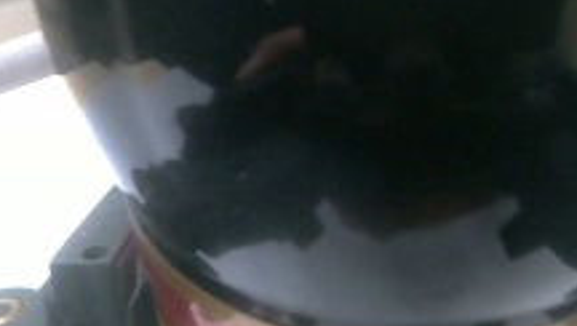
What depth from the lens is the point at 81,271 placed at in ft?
0.246

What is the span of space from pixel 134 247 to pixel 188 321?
0.048 ft

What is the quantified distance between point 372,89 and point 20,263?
217 mm

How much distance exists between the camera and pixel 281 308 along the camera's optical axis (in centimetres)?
6.3

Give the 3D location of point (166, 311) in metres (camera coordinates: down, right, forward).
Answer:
(0.020, -0.016, 0.078)

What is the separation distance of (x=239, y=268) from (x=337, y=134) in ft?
0.069

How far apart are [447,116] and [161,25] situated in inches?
0.99

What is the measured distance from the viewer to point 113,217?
0.087m

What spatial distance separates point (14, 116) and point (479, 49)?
1.181 ft

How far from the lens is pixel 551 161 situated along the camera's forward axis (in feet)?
0.160

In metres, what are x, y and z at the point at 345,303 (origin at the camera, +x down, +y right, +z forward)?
(0.015, 0.006, 0.060)

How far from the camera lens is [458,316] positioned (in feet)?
0.196

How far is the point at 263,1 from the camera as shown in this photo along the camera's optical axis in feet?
0.150

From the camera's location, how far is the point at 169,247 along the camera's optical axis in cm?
6.7

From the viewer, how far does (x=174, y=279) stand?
7.0 centimetres

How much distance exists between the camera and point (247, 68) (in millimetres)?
49

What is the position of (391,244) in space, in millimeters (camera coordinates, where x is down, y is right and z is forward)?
(8, 10, 54)
